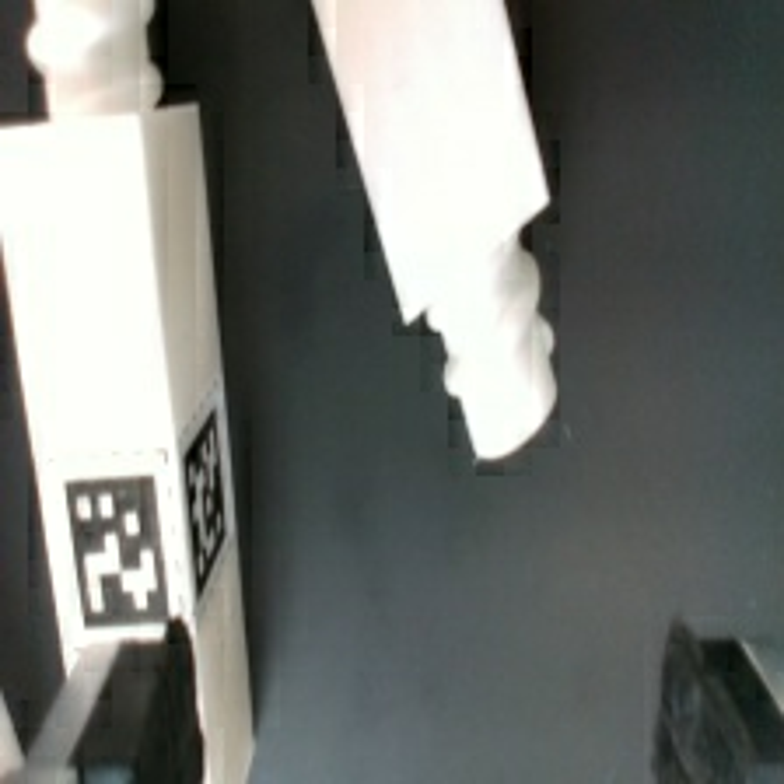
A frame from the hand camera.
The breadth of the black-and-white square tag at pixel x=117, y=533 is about nineteen millimetres.
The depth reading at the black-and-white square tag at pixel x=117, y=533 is one hundred nineteen millimetres.
